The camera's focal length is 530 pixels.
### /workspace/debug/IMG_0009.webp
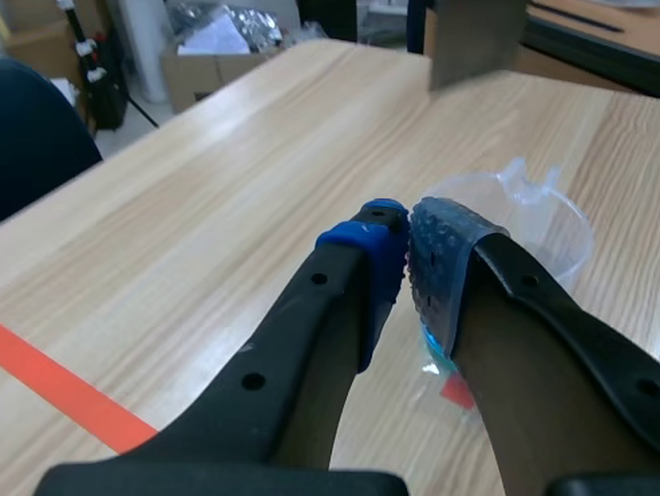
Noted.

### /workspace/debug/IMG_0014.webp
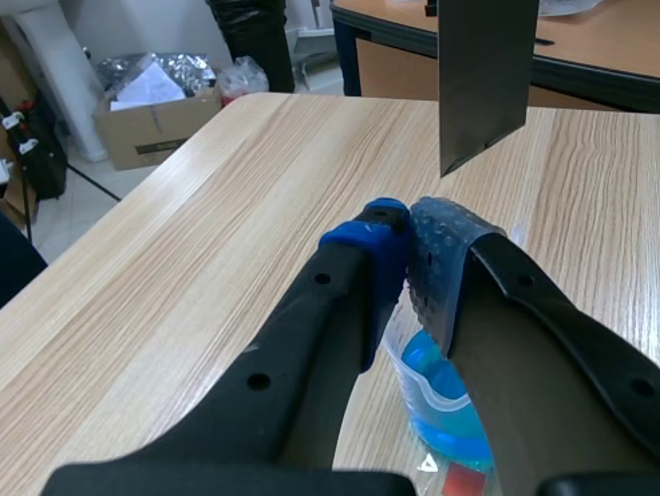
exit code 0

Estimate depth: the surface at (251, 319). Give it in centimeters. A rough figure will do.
39 centimeters
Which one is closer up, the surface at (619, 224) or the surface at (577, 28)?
the surface at (619, 224)
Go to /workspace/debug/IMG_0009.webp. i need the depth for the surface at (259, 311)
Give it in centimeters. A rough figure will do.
35 centimeters
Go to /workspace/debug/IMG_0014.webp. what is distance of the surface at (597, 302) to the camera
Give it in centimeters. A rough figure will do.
35 centimeters
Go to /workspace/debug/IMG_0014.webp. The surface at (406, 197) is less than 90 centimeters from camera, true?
yes
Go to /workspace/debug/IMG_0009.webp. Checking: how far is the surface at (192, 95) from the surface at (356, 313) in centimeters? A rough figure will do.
220 centimeters
